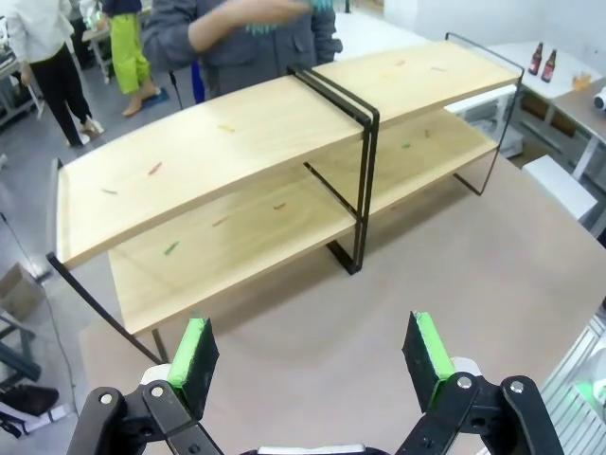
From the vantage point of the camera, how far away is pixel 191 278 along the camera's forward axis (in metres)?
0.50

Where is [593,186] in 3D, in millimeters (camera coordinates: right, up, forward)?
(1994, 320, 1754)

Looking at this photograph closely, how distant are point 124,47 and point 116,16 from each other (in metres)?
0.30

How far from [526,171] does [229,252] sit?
1546 millimetres

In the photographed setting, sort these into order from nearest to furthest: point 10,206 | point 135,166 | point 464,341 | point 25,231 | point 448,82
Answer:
point 135,166, point 448,82, point 464,341, point 25,231, point 10,206

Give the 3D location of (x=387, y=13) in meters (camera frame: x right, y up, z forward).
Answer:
(0.504, 1.311, 1.733)

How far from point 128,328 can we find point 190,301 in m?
0.11

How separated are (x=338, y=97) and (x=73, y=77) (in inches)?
118.97

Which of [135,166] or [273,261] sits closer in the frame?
[135,166]

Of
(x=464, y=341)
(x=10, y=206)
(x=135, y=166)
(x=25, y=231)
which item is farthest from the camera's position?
(x=10, y=206)

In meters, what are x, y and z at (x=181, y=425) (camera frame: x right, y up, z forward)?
(-0.035, -0.054, 0.083)

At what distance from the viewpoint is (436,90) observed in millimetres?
481

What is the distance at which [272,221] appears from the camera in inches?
22.20

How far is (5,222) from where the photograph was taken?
83.38 inches

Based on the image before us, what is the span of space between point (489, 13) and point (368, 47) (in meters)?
1.08

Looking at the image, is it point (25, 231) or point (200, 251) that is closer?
point (200, 251)

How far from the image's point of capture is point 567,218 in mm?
733

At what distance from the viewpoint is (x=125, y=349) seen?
587mm

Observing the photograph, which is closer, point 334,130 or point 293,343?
point 334,130

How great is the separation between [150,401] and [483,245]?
29.99 inches

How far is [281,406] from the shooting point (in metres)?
0.52

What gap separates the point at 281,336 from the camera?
60.3 centimetres

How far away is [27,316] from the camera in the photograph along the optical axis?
160.9 cm
